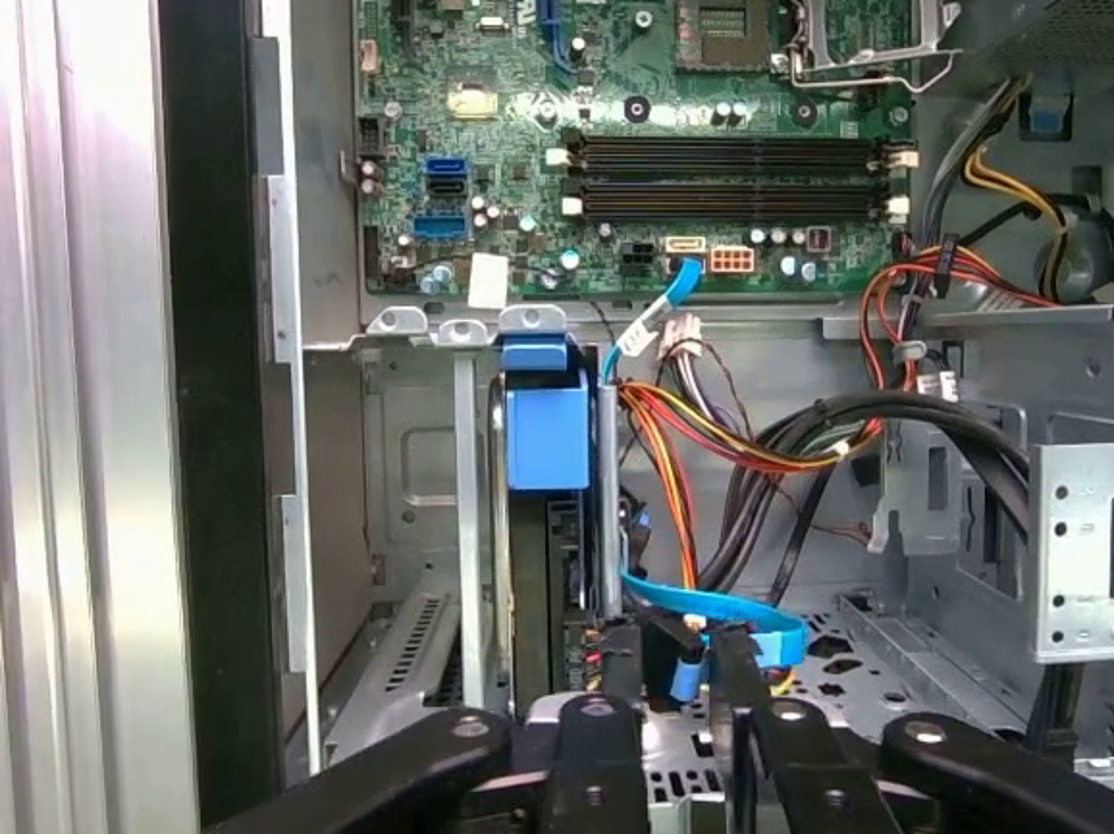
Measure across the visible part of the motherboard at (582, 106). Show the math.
Real size ≈ 24.7 cm
Edge pixels: (357, 106), (910, 106)
Apparent size = 910 - 357 = 553 px
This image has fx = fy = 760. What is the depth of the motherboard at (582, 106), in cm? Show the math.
Distance = focal length · real size / apparent size = 760 · 24.7 / 553 = 33.9 cm
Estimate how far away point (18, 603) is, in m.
0.342
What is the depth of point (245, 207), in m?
0.175
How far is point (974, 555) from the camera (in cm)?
36.4
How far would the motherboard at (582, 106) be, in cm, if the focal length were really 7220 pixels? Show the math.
Distance = focal length · real size / apparent size = 7220 · 24.7 / 553 = 322.5 cm
